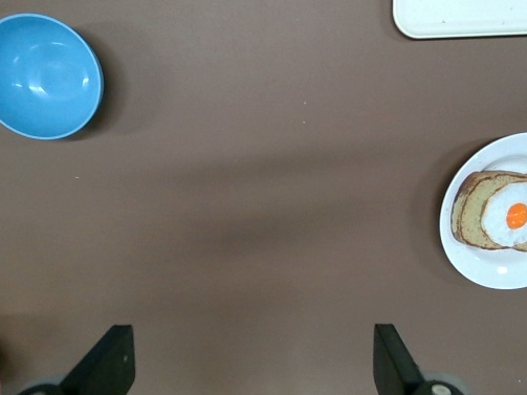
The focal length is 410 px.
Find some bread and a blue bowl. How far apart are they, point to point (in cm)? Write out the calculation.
Bread: at (481, 185), depth: about 52.3 cm
Blue bowl: at (37, 70), depth: about 47.8 cm
Gap in the image plane: about 56.6 cm
Depth gap = 52.3 - 47.8 = 4.5 cm
Straight-line distance = sqrt(gap in the image plane^2 + depth gap^2) = sqrt(56.6^2 + 4.5^2) = 56.8 cm
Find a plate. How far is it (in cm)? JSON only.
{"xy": [525, 153], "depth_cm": 53.3}
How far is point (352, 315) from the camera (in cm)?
59.8
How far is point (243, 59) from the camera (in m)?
0.502
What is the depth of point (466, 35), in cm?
50.8
